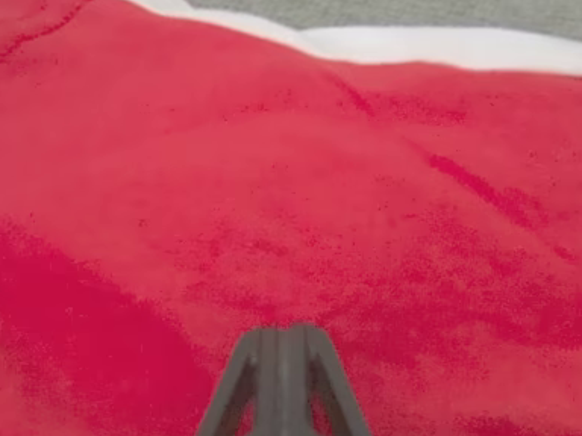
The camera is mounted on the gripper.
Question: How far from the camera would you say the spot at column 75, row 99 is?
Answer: 17.2 cm, roughly.

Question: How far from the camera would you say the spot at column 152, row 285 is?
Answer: 13.6 cm, roughly.

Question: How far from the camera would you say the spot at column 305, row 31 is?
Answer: 21.4 cm, roughly.

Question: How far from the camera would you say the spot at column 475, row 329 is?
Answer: 12.9 cm, roughly.

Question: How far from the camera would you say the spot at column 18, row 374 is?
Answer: 13.1 cm, roughly.

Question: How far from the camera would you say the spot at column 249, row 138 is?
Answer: 16.0 cm, roughly.

